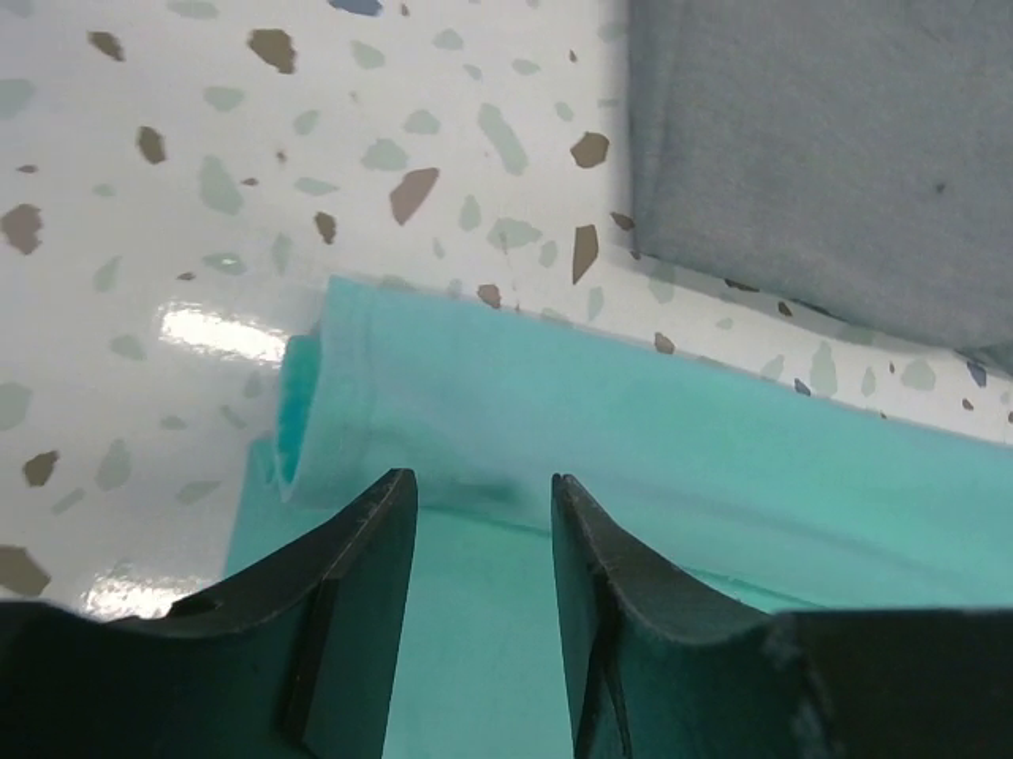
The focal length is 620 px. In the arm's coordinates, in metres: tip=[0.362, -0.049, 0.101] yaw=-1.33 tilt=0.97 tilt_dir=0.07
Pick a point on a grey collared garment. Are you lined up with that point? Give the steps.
Grey collared garment: pixel (825, 141)
Spot straight below the gripper: (441, 474)
Error right in the picture ~ 0.164 m
Error up in the picture ~ 0.142 m
Picture right, in the arm's axes = (cos(yaw), sin(yaw)) = (cos(-1.33), sin(-1.33)) = (0.238, -0.971)
Picture up, in the arm's axes = (-sin(yaw), cos(yaw)) = (0.971, 0.238)
Move = error right * picture right + error up * picture up = 0.164 * (0.238, -0.971) + 0.142 * (0.971, 0.238) = (0.177, -0.125) m
Target = tip + move = (0.362, -0.049) + (0.177, -0.125) = (0.539, -0.174) m
Length of the move = sqrt(0.177**2 + (-0.125)**2) = 0.217 m
Lined up (within 0.02 m)? 0.217 >= 0.02, so no
